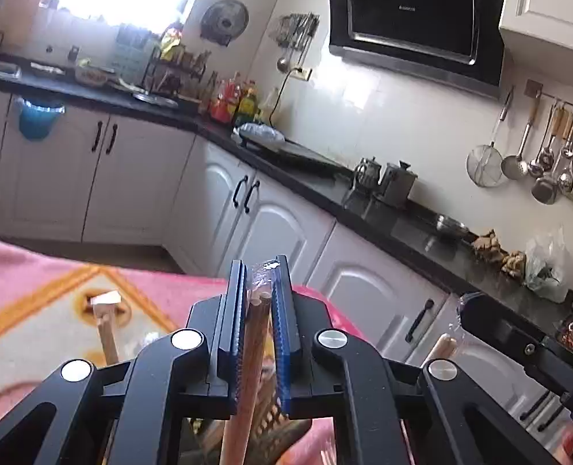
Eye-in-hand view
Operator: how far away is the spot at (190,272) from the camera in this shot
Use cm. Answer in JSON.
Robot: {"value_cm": 152.1}
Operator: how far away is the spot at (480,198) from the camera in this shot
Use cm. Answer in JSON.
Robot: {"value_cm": 122.3}
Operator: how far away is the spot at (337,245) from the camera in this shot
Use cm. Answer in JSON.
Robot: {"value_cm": 101.0}
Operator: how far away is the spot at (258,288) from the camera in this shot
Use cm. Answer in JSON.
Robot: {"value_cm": 11.1}
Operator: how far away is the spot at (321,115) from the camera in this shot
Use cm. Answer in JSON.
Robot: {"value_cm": 174.3}
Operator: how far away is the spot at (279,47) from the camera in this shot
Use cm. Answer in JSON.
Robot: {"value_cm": 192.8}
